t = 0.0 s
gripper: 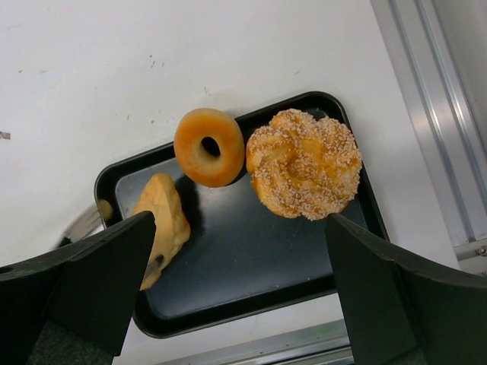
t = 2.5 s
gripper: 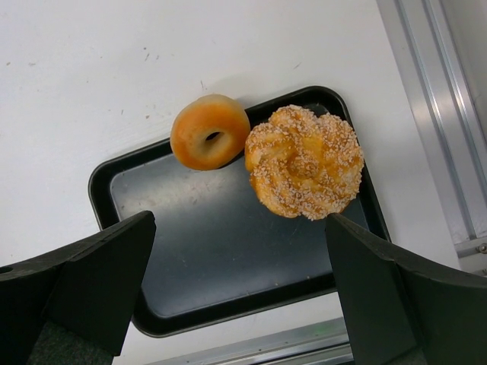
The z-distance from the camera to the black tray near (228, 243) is 38.6 centimeters.
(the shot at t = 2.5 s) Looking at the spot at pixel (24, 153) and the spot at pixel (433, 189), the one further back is the spot at pixel (24, 153).
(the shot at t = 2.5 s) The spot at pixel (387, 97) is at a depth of 35.7 centimeters.
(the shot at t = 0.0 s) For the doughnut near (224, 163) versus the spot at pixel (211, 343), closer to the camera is the doughnut near (224, 163).
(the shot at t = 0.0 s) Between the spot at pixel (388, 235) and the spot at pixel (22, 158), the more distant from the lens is the spot at pixel (22, 158).
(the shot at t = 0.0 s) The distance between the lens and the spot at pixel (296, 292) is 37.5 centimeters.
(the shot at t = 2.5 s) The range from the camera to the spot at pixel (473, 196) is 36.0 centimeters.
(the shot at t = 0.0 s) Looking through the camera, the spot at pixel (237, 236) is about 39.2 centimeters away.
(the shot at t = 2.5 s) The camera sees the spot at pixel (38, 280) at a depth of 7.2 centimeters.
